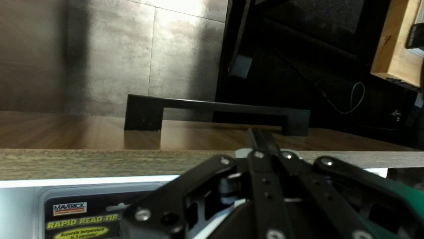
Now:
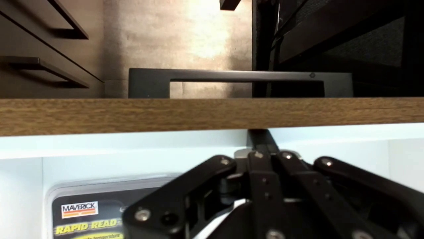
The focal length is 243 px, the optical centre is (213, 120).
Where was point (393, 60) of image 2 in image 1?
[352, 27]
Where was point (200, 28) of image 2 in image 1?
out of view
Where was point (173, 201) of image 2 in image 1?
on the gripper
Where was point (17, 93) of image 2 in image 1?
out of view
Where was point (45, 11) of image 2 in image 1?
out of view
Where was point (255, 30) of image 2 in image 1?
out of view
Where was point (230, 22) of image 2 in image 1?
out of view
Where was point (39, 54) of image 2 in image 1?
out of view
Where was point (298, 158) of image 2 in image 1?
on the gripper
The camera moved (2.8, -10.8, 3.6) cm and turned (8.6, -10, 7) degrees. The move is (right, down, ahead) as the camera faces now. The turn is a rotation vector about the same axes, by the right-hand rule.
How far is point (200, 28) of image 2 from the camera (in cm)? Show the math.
Match in image 1: out of view, so can't triangulate
Depth ~ 99.1 cm
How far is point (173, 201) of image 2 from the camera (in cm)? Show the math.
Match in image 1: it moves with the camera, so can't triangulate
Depth ~ 9.2 cm
